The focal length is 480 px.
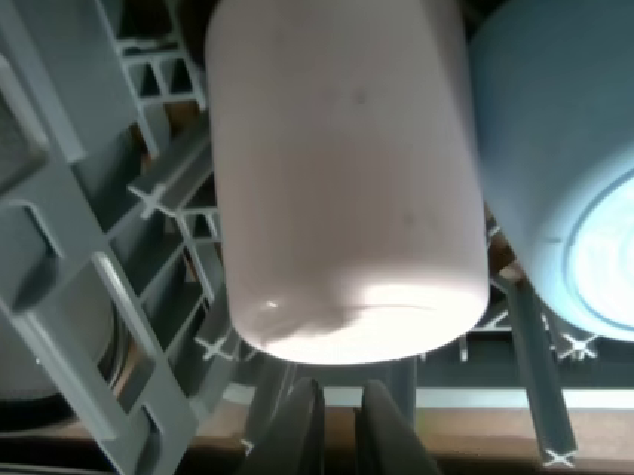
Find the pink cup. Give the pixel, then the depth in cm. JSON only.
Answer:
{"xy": [342, 155], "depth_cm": 10.1}

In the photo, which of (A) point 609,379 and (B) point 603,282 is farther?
(A) point 609,379

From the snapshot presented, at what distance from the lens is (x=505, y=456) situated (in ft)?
1.03

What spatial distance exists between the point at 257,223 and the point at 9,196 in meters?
0.09

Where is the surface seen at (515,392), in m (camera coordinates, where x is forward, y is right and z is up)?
(0.232, 0.097, -0.076)

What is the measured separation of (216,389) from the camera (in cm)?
25.1

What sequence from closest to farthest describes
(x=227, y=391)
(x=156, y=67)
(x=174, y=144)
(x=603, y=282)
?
(x=603, y=282), (x=174, y=144), (x=156, y=67), (x=227, y=391)

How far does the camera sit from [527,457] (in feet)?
1.02

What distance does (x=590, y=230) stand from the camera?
89mm

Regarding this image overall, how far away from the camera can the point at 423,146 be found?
103 millimetres

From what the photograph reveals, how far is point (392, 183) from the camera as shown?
99 millimetres

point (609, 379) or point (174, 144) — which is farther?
point (609, 379)

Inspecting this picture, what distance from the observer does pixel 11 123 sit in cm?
14.9

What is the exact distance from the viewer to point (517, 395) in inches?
9.17

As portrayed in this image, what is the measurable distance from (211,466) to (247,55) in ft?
1.14

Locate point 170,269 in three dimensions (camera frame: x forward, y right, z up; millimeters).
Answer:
(234, -70, -15)

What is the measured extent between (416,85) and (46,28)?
0.405 feet

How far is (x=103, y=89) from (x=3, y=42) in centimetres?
4.0
